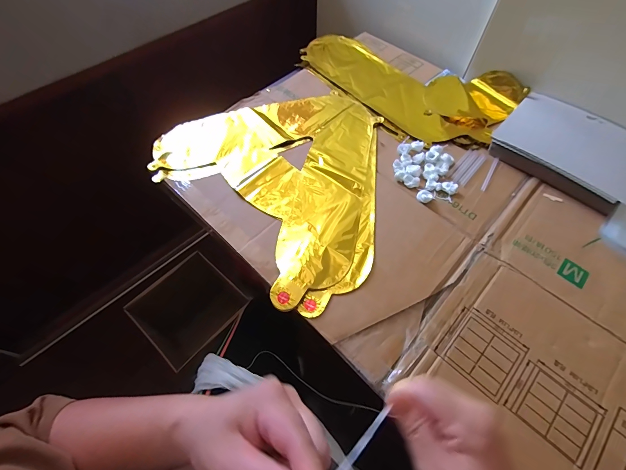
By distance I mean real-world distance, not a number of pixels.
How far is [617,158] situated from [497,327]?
36.6 centimetres

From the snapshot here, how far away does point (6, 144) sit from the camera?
2.049 ft

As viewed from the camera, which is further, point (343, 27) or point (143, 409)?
point (343, 27)

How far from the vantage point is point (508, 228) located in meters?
0.468

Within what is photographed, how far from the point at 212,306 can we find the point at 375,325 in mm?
788

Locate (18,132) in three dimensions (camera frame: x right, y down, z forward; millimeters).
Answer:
(-603, -210, 637)

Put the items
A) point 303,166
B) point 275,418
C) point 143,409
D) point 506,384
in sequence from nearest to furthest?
point 275,418 → point 143,409 → point 506,384 → point 303,166

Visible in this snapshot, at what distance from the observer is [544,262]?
1.442 ft

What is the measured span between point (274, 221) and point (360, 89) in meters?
0.350

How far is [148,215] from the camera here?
1173 millimetres

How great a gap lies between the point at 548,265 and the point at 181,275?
0.877 metres

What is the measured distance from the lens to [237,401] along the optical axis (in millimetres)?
217

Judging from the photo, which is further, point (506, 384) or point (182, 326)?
point (182, 326)

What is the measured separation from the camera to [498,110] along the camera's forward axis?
24.32 inches

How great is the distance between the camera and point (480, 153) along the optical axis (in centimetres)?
54.3

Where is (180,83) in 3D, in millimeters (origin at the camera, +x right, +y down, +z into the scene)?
(-359, -407, 848)

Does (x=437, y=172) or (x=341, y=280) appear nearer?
(x=341, y=280)

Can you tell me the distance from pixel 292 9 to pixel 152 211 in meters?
0.820

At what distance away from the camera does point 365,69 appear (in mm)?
665

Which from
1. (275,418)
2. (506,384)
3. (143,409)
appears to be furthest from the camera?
(506,384)

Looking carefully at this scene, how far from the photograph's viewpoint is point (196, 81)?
2.868 feet

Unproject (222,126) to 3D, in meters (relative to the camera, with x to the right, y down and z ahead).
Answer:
(-0.162, -0.193, 0.564)

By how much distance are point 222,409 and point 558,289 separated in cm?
43.4
